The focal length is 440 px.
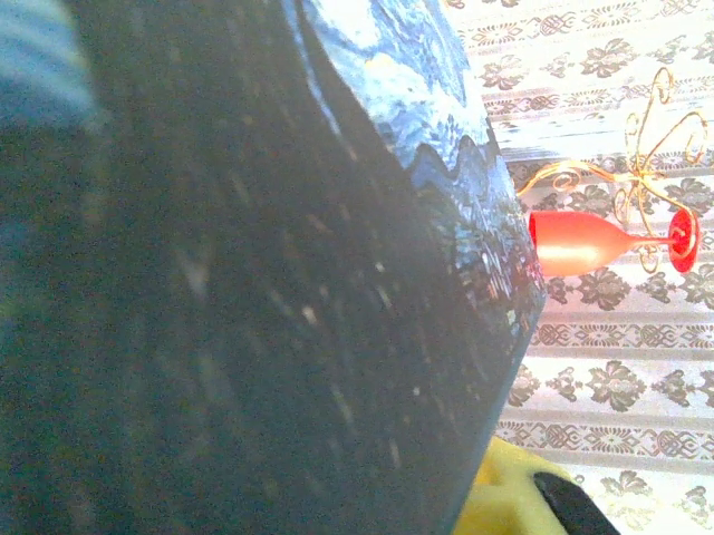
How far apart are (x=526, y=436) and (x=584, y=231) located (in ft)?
0.995

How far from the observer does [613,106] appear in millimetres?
675

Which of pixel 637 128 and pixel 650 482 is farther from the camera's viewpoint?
pixel 637 128

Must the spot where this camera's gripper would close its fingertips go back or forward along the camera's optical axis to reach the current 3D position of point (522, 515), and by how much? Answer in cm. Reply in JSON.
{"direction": "back", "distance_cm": 3.9}

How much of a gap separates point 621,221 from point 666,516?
409 mm

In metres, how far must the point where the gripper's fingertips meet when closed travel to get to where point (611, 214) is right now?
0.741

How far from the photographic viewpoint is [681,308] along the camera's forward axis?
2.048ft

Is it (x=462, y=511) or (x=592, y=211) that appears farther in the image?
(x=592, y=211)

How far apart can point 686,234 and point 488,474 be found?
1.846 feet

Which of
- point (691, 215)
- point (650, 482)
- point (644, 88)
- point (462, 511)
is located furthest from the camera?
point (644, 88)

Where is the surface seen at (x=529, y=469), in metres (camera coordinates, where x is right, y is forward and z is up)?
(0.026, 0.064, -0.030)

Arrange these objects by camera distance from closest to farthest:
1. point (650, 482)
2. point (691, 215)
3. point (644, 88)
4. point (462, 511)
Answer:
point (462, 511) → point (691, 215) → point (650, 482) → point (644, 88)

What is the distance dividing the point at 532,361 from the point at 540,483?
64.4 cm

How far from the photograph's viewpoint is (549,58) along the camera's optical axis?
618mm

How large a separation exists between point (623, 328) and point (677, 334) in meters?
0.069

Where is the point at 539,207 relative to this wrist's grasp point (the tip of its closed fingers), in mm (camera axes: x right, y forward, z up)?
(309, 639, 135)

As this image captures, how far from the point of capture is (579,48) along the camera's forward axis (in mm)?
598

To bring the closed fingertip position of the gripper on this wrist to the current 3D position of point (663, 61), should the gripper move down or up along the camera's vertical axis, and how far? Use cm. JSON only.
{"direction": "up", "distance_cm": 32.4}

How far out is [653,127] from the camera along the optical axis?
656mm

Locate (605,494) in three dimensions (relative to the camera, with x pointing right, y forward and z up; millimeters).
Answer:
(329, 568, -298)

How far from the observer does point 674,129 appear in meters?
0.641

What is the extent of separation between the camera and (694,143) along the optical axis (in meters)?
0.645

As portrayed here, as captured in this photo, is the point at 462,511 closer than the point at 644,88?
Yes

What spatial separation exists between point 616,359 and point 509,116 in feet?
1.376

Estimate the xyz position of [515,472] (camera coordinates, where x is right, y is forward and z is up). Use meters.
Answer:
(0.023, 0.063, -0.030)

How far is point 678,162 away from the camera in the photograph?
670mm

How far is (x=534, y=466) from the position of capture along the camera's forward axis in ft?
0.211
